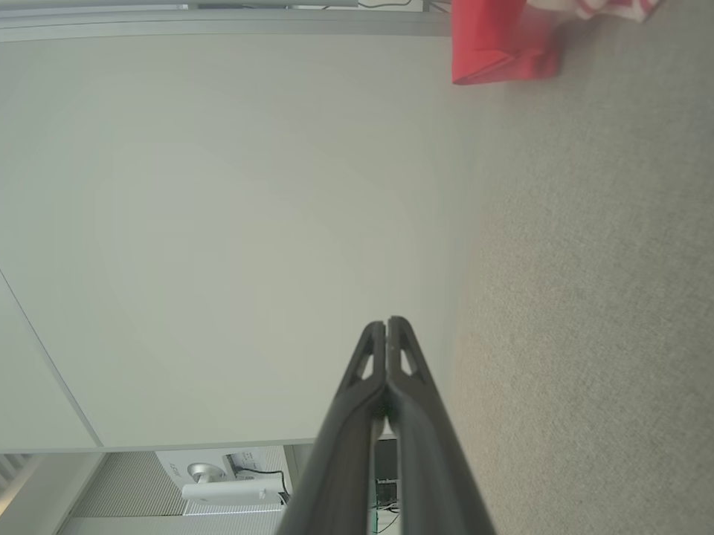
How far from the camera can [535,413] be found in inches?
9.07

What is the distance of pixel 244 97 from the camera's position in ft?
2.197

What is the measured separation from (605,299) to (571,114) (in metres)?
0.105

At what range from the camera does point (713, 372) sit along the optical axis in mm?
115

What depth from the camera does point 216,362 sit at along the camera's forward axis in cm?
86.4

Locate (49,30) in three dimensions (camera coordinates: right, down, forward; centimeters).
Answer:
(-50.8, -39.2, 64.7)

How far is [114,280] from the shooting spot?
0.798 m

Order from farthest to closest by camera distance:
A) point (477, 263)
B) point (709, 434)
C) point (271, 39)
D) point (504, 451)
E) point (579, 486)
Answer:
point (271, 39) → point (477, 263) → point (504, 451) → point (579, 486) → point (709, 434)

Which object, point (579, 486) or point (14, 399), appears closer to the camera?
point (579, 486)

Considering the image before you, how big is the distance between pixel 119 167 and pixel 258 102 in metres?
0.292

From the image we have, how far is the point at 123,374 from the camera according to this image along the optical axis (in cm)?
88.1

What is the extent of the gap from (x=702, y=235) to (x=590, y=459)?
0.124 metres

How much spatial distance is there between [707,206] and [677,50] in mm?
63

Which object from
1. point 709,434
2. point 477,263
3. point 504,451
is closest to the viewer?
point 709,434

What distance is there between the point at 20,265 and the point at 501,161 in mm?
954

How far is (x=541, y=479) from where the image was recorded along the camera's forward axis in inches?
8.72

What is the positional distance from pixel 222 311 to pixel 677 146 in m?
0.813

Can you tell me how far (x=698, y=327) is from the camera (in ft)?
0.397

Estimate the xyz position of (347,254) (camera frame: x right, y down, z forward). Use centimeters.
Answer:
(-1.9, -2.5, 76.0)

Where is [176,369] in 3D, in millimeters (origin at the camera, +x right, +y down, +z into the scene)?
(-424, 242, 874)

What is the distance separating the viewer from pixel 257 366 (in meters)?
0.866
